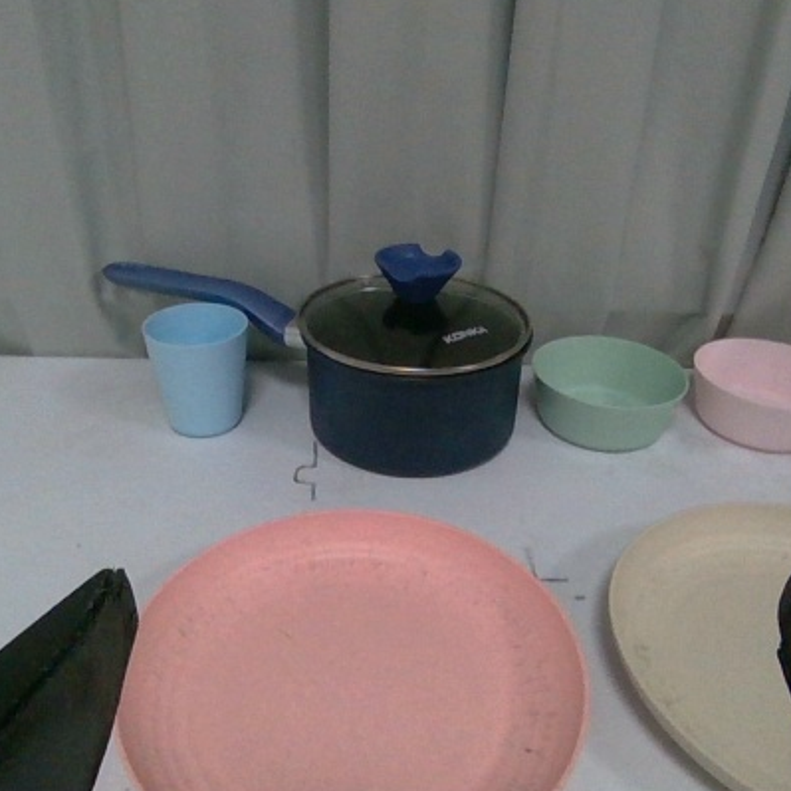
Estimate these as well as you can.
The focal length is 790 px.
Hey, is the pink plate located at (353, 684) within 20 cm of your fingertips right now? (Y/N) N
